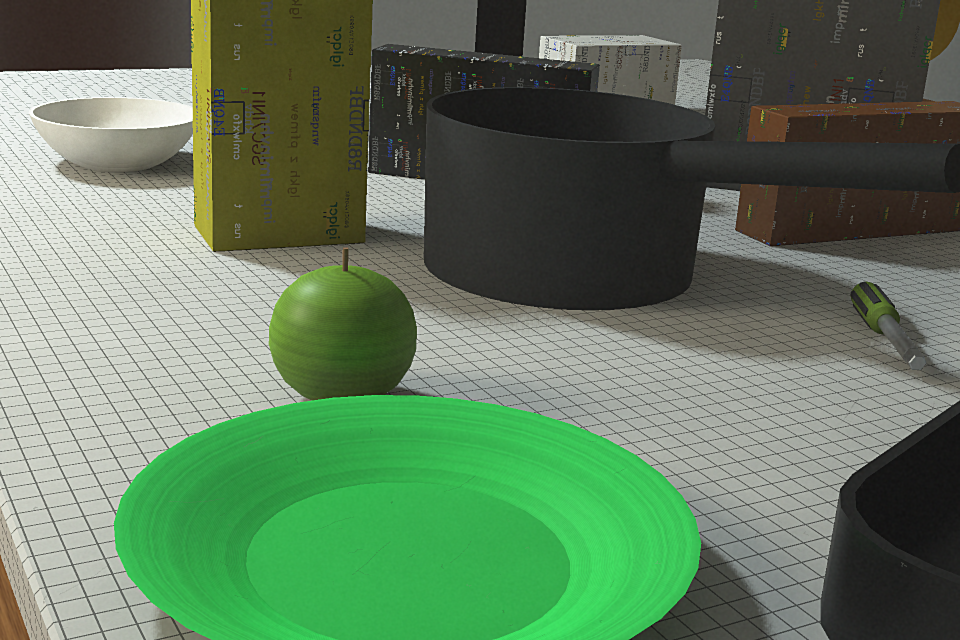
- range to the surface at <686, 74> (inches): 62.4
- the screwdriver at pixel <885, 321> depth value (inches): 26.8
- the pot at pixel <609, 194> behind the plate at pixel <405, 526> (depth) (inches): 8.9
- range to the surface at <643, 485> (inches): 18.2
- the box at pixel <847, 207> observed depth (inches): 34.3
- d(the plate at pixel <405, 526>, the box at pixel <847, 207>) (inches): 20.5
